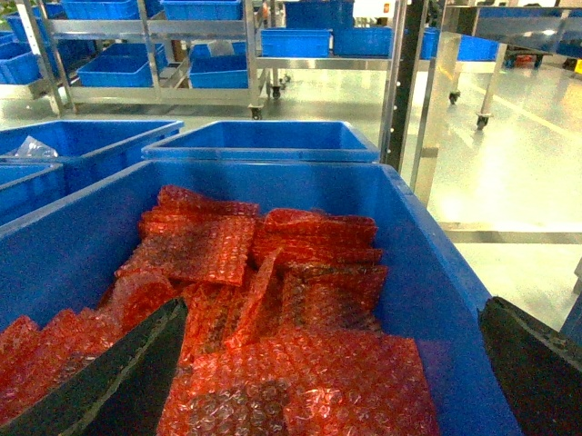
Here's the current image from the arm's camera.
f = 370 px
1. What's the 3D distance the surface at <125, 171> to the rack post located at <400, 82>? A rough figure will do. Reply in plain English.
About 540 mm, straight-line.
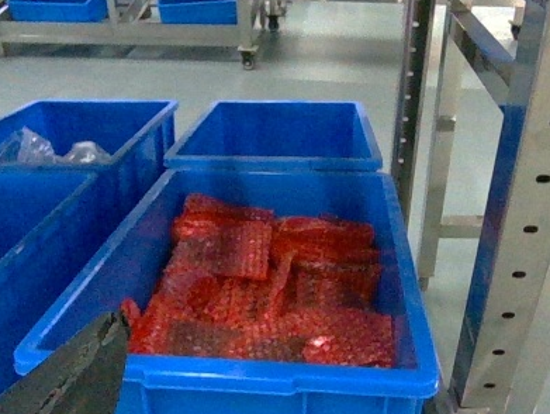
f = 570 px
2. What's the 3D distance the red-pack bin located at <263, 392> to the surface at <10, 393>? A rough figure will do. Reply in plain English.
About 386 mm, straight-line.
